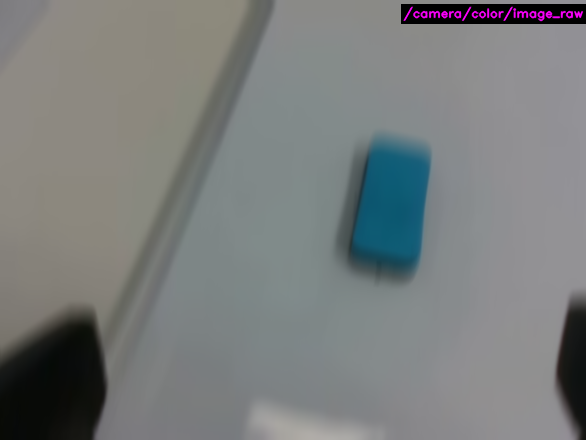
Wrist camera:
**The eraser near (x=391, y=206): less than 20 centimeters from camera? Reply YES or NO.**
NO

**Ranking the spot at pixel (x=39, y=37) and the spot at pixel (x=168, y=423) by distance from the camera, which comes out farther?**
The spot at pixel (x=39, y=37)

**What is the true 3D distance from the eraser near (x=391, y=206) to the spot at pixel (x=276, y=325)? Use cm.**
11.6 centimeters

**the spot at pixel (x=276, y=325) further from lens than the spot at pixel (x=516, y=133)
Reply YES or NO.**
NO

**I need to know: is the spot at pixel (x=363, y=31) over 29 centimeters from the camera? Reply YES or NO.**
YES

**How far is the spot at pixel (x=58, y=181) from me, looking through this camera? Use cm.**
41.9 centimeters

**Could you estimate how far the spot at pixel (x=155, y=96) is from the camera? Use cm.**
48.0 centimeters

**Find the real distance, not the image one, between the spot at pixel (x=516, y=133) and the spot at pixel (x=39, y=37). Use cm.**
42.8 centimeters

